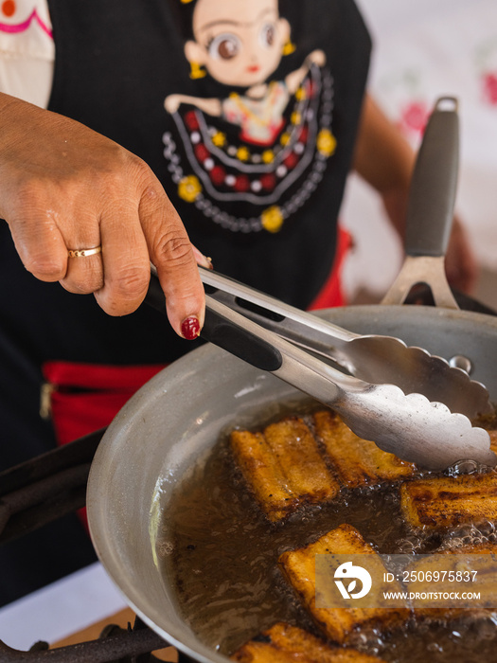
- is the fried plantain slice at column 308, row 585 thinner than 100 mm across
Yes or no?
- yes
